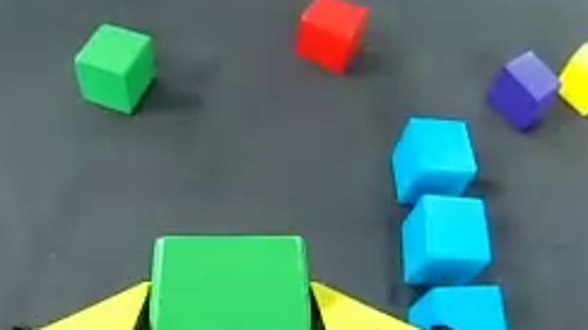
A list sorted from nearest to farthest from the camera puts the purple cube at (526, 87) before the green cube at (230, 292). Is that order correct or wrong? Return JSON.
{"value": "wrong"}
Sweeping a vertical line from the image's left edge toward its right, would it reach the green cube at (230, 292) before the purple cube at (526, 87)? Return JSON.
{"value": "yes"}
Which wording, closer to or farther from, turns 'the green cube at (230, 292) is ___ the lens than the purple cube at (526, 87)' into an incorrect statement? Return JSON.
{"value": "farther from"}
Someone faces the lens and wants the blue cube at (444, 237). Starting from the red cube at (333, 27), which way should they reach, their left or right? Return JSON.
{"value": "left"}
